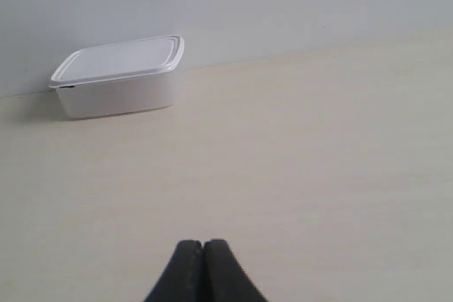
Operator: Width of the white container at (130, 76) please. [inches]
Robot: Somewhere near 6.8 inches.
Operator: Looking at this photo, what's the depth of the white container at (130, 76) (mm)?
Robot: Estimated at 579 millimetres.
